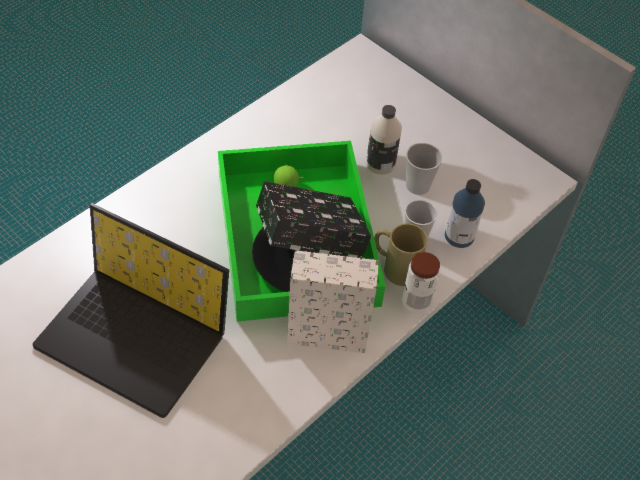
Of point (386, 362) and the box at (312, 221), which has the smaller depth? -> the box at (312, 221)
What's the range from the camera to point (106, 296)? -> approximately 1.91 m
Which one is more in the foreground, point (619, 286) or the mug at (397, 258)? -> the mug at (397, 258)
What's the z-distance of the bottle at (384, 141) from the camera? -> approximately 2.08 m
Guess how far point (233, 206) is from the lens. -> approximately 2.08 m
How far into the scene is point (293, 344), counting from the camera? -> approximately 1.88 m
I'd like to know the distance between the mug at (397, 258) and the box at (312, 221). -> approximately 0.19 m
